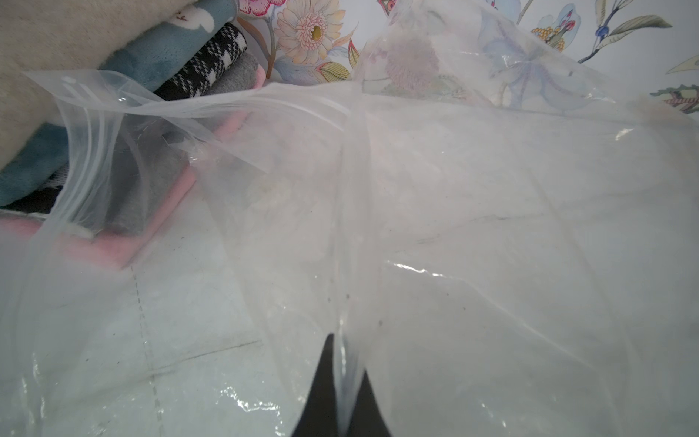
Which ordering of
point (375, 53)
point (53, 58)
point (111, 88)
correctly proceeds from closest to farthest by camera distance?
point (53, 58) → point (111, 88) → point (375, 53)

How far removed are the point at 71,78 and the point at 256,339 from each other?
227 millimetres

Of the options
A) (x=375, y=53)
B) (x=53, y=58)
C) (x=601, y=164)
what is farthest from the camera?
(x=375, y=53)

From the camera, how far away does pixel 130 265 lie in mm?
234

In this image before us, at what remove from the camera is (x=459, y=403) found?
176mm

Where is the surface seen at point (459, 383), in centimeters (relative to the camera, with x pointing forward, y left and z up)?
(18.3, -7.7, -10.8)

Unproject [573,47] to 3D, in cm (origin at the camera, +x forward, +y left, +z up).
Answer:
(36.3, -32.2, 23.0)

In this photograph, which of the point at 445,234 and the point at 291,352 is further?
the point at 445,234

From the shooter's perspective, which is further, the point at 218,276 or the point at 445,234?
the point at 445,234

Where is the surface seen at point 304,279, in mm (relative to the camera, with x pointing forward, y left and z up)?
(226, 42, -51)

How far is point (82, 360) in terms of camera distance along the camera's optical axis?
18.7 centimetres

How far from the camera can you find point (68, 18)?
0.157 m

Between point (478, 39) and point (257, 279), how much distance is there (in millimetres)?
449

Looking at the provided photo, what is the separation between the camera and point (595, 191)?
28.6cm

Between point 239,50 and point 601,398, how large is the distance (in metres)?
0.507

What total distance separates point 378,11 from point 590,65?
324 mm

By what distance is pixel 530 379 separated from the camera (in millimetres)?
184

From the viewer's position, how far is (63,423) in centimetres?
16.6

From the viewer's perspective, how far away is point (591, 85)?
0.387 meters

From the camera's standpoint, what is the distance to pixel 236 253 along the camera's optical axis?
241mm

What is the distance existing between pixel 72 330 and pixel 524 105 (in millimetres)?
597

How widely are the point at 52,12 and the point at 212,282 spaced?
0.208 metres

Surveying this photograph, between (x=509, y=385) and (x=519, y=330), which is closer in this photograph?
(x=509, y=385)
